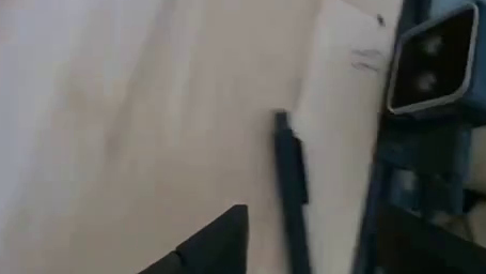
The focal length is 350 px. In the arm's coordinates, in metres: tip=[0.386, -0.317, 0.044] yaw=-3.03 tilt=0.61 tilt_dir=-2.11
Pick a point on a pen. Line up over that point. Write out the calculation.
Pen: pixel (292, 210)
Where the gripper would land: (269, 211)
Error right in the image ≈ 0.008 m
Error up in the image ≈ 0.000 m
Image right, in the arm's axes = (cos(yaw), sin(yaw)) = (cos(-3.03), sin(-3.03)) = (-0.994, -0.111)
Image up, in the arm's axes = (-sin(yaw), cos(yaw)) = (0.111, -0.994)
Move = error right * image right + error up * image up = 0.008 * (-0.994, -0.111) + 0.000 * (0.111, -0.994) = (-0.008, -0.001) m
New position = tip + move = (0.386, -0.317) + (-0.008, -0.001) = (0.378, -0.318) m
Distance to move = sqrt((-0.008)^2 + (-0.001)^2) = 0.008 m
Lined up before the move (within 0.02 m)? 0.008 < 0.02, so yes
